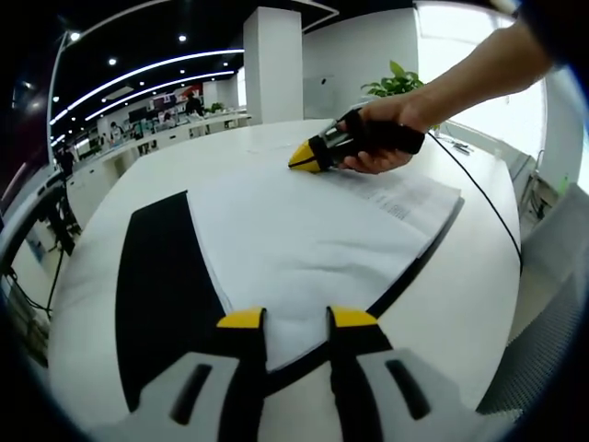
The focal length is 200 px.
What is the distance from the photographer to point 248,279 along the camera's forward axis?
0.480 feet

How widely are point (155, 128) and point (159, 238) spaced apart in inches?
170.49

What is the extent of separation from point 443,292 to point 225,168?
404mm

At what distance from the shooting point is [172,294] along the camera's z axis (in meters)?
0.132

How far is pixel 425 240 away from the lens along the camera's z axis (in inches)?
6.40

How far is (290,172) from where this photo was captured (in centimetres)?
30.9

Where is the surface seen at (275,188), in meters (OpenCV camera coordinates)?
(-0.030, -0.046, 0.270)

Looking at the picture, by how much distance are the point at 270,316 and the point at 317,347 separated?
1.51 inches

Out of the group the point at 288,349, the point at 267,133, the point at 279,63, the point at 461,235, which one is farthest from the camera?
the point at 279,63

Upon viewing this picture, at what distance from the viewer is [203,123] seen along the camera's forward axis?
81.00 inches

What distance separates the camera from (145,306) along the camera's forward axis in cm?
11.7

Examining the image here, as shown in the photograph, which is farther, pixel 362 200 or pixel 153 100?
pixel 153 100

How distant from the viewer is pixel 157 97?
3.045 metres

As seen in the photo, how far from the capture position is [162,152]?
2.185 feet

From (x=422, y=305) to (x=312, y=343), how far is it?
91mm

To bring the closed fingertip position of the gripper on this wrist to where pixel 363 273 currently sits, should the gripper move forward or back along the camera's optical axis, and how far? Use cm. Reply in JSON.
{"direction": "forward", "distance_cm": 2.7}

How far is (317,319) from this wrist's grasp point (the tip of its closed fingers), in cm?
1.2

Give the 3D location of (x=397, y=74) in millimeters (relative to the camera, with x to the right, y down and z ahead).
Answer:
(496, -724, 652)

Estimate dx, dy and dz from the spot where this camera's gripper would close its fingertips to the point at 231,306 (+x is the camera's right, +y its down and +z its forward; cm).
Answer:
(-5.1, 0.3, 1.0)

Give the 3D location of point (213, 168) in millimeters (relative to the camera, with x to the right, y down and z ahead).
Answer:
(-180, -115, 385)

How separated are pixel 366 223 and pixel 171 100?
5.311m

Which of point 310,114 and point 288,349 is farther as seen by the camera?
point 310,114

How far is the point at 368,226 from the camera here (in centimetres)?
18.7

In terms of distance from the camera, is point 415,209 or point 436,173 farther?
point 436,173

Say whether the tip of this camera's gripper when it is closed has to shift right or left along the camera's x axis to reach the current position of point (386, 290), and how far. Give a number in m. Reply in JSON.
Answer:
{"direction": "right", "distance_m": 0.067}

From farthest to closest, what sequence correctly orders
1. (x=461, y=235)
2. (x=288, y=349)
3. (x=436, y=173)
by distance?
1. (x=436, y=173)
2. (x=461, y=235)
3. (x=288, y=349)

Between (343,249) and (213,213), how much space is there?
16.5cm
